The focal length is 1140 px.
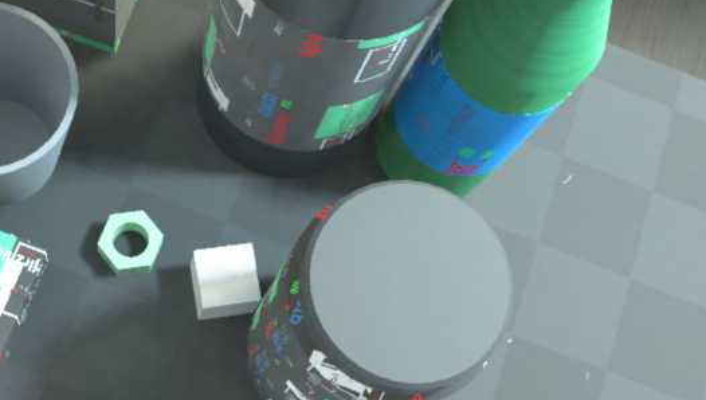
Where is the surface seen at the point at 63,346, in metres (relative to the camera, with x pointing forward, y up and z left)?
(0.502, -0.066, 0.130)

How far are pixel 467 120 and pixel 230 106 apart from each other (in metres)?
0.105

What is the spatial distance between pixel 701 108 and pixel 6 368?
37.3cm

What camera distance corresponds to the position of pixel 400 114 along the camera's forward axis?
51.5 cm

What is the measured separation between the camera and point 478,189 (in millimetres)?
567

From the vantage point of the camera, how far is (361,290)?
0.387m

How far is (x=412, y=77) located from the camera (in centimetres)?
49.5

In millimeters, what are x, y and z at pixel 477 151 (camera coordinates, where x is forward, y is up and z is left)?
(491, 21, -53)

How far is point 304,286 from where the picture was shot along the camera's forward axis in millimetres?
385

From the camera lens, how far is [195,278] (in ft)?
1.674

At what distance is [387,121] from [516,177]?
77 millimetres

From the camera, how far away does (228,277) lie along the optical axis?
1.642 ft

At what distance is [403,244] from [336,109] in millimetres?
92

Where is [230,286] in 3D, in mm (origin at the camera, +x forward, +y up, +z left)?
(499, -38, 54)

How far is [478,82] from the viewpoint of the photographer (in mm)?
439

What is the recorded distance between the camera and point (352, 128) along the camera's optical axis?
50.1 centimetres
